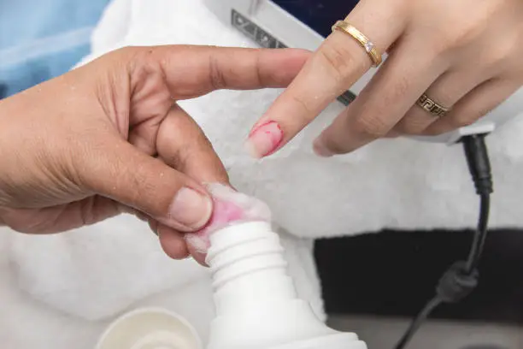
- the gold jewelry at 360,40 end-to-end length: 0.020 m
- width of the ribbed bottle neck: 0.027 m
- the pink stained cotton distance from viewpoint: 0.283 m
